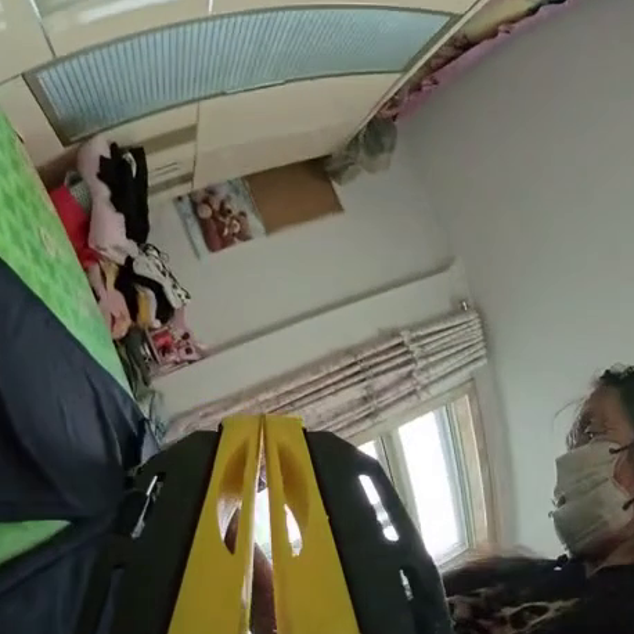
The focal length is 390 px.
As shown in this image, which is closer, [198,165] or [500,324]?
[198,165]

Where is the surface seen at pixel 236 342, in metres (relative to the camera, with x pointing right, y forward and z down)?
(-0.523, 2.510, 0.161)

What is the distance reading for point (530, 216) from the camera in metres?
2.305

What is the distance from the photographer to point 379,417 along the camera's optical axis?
103.51 inches

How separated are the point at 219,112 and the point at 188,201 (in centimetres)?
106.1

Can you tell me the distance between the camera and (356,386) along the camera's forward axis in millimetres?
2537

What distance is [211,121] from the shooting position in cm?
154.5

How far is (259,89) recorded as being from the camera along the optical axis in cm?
146.3

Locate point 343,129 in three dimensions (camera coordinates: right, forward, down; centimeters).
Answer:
(18.4, 221.4, -109.5)

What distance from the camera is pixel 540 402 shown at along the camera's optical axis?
8.560ft

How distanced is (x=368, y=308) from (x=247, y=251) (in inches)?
36.14

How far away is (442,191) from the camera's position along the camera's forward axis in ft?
9.709

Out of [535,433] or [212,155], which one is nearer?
[212,155]

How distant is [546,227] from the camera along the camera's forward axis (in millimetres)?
2225

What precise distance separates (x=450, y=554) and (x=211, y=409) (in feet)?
9.587

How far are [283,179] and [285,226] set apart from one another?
0.343 m

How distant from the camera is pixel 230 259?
2559 millimetres

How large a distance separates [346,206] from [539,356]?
1.692 metres

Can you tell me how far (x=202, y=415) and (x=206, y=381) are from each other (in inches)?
8.87

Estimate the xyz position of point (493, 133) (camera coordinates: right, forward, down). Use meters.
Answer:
(1.139, 2.327, -1.211)
